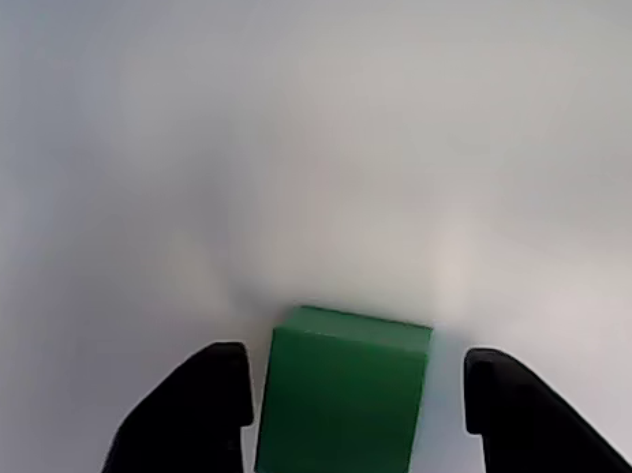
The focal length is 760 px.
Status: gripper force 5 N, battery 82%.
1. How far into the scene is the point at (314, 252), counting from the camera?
approx. 10.9 cm
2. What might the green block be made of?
It looks like smooth plastic or painted wood.
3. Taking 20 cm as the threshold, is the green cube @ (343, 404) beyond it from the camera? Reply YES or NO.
NO
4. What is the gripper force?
5 N
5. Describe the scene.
A green block sits between two black gripper fingers at the bottom of the view. The rest is a plain, pale grey-white surface with soft shadows and blurry reflections.
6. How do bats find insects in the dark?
Many bats use echolocation, making calls and listening for the echoes.
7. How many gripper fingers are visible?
Two
